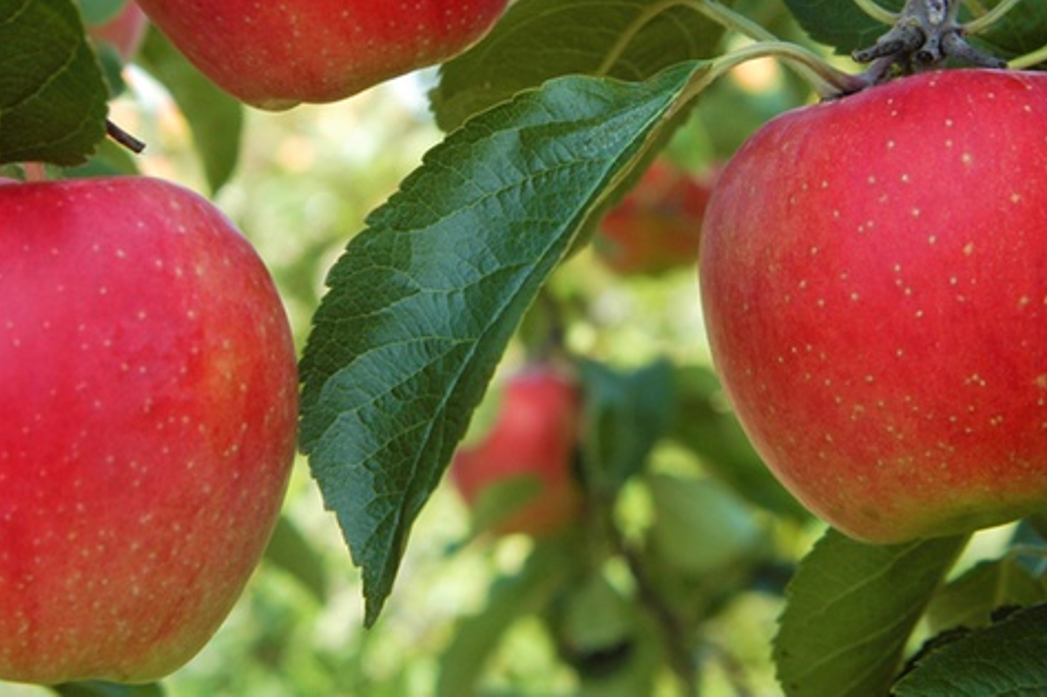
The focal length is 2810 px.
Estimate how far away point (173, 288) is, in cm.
43.9
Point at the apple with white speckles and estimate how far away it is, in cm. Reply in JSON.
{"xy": [40, 425], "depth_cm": 42.7}
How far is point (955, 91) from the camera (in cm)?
46.1
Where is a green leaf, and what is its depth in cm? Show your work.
Pixel: (457, 293)
Opposite edges: (328, 505), (594, 80)
Apparent size = √((594 − 328)² + (505 − 80)²) = 501 px
Real size ≈ 7.9 cm
Distance = focal length × real size ÷ apparent size = 2810 × 7.9 ÷ 501 = 44.3 cm
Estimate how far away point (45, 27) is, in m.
0.42
